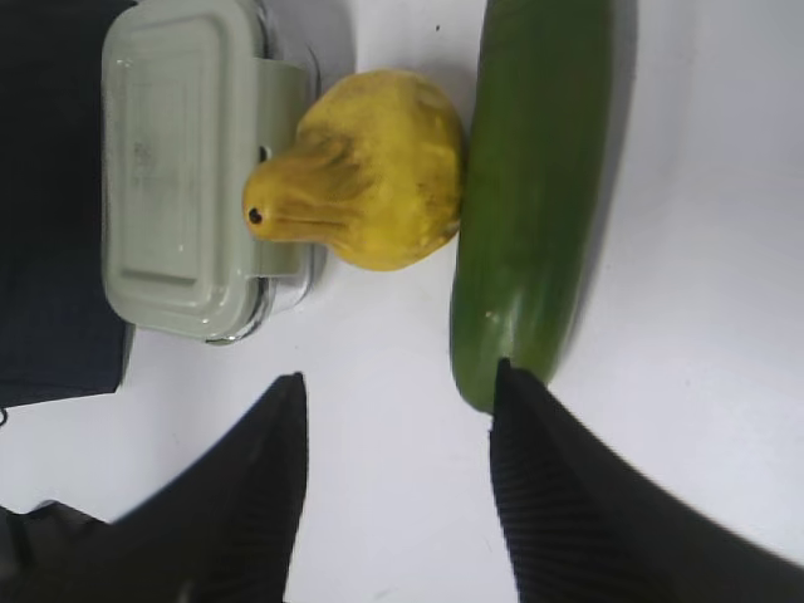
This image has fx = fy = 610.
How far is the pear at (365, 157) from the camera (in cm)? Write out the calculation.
Actual size ~ 6.8 cm
Edges: (337, 256), (391, 70)
Size in pixels = sqrt((391 - 337)**2 + (256 - 70)**2) = 194 px
Distance from the camera = focal length * actual size / size in pixels = 610 * 6.8 / 194 = 21.4 cm
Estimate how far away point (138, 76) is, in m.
0.266
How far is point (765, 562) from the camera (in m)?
0.063
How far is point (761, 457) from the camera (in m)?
0.198
